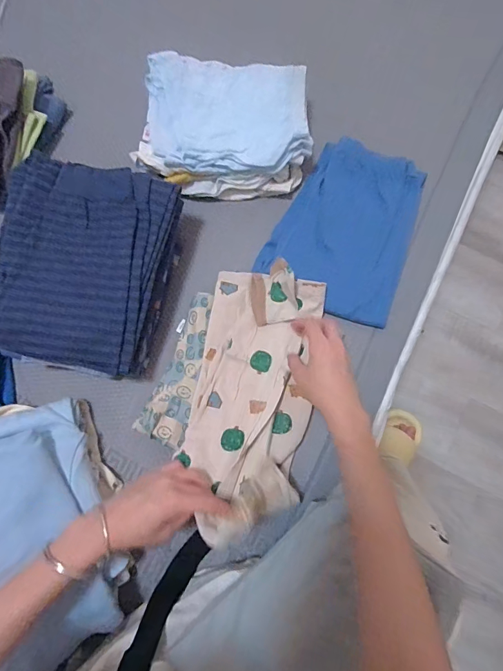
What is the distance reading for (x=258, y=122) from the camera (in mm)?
574

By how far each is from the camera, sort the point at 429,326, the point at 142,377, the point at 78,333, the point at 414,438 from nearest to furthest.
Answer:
the point at 78,333 < the point at 142,377 < the point at 414,438 < the point at 429,326

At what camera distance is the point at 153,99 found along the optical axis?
0.578m

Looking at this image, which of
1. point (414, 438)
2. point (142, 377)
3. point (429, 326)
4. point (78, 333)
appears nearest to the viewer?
point (78, 333)

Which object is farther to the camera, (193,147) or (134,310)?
(193,147)

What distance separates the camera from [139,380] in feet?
1.742

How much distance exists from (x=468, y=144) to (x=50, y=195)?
0.646 metres

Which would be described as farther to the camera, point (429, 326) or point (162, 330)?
point (429, 326)

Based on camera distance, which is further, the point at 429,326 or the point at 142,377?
the point at 429,326

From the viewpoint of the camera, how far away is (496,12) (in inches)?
26.81

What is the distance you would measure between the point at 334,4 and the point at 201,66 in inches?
13.39

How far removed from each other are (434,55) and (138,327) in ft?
2.241

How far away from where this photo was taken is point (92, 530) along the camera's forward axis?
14.56 inches

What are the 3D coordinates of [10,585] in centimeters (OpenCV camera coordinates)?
(-21.3, 22.1, 33.6)

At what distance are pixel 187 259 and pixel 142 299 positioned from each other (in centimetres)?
13.5

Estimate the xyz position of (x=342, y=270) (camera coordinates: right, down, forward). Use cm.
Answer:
(13.3, -9.6, 55.7)

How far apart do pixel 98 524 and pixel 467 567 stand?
0.946 m

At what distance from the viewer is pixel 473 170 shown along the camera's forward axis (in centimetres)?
61.9

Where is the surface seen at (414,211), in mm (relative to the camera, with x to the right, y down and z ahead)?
(249, -188, 579)

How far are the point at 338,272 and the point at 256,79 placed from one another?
32.1cm

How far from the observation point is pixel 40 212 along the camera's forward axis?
1.558 feet

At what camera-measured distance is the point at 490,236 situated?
1.179 meters

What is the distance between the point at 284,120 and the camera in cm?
55.0
